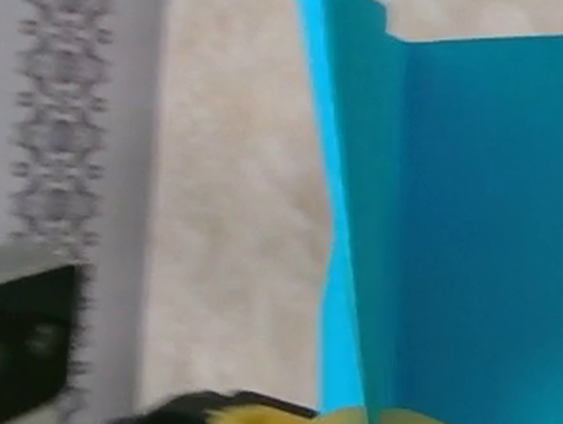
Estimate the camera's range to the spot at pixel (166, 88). 62 centimetres
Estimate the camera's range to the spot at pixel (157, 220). 62 centimetres
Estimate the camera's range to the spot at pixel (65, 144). 62 centimetres
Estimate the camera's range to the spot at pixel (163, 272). 61 centimetres
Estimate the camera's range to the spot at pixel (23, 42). 59 centimetres
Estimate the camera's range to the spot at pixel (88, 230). 65 centimetres
